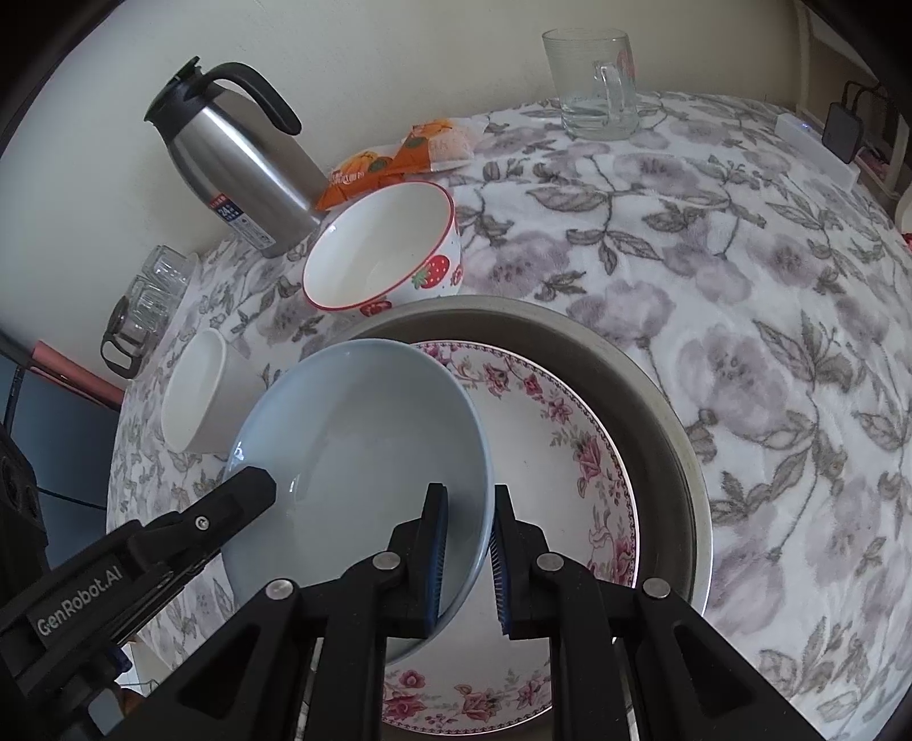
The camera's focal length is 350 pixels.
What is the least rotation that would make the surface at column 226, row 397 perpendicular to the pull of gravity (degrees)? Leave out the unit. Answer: 74
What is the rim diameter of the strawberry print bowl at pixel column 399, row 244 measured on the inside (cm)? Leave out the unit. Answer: 10.7
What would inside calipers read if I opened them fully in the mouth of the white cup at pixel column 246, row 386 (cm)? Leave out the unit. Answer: 10.5
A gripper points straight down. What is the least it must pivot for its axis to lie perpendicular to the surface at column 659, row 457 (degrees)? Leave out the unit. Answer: 18
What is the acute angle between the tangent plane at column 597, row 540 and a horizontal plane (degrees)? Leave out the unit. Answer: 45
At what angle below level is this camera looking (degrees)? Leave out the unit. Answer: 58
